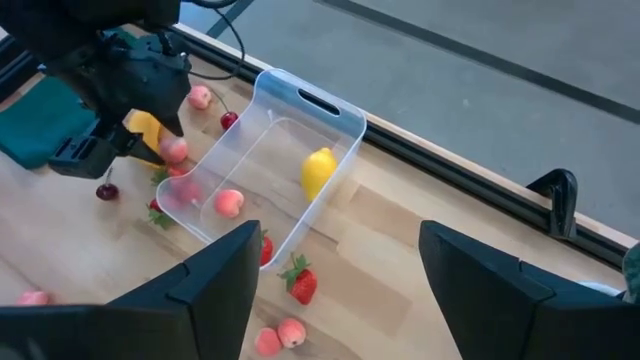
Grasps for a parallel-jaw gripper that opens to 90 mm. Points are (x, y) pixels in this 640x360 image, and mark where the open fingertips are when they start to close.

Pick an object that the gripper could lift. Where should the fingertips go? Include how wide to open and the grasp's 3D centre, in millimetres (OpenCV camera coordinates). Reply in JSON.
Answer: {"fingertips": [[278, 292], [322, 269]], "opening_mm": 52, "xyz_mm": [-21, 106, 344]}

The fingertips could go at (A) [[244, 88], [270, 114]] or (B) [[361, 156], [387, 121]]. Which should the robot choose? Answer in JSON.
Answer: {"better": "A", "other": "off_balance"}

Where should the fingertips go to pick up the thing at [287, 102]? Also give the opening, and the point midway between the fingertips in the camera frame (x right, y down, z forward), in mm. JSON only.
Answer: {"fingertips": [[223, 126], [270, 132]], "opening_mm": 59, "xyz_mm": [-89, -62, 396]}

